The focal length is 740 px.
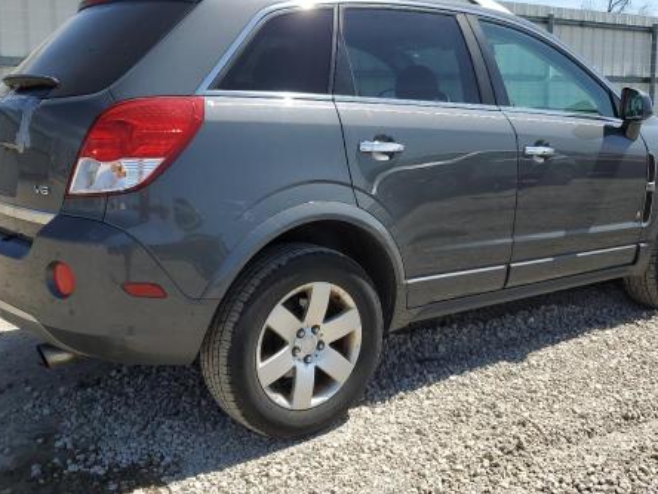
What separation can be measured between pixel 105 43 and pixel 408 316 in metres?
1.76

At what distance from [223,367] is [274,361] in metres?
0.22

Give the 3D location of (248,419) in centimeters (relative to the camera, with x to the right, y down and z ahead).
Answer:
(-31, 67, 295)

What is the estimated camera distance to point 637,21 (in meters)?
16.6

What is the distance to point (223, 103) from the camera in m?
2.79

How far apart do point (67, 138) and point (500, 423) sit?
2126mm

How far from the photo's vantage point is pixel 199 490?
2776 mm

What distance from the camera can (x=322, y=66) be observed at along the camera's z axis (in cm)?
312

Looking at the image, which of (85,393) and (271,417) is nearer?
(271,417)

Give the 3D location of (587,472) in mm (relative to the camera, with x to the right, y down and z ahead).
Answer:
(996, 865, 2854)

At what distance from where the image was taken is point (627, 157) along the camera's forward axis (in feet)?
13.8

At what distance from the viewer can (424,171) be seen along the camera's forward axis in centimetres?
329

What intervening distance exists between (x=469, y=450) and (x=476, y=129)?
1476 millimetres

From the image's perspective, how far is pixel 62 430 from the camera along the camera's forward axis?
10.6 ft

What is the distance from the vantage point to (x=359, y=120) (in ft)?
10.2

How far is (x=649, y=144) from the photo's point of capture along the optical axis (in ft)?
14.4

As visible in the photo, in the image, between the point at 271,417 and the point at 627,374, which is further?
the point at 627,374

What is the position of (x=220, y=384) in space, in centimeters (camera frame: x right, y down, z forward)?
(-42, 53, 289)

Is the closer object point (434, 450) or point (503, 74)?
point (434, 450)

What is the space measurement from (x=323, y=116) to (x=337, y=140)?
111 mm

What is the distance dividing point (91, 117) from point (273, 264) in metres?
0.86
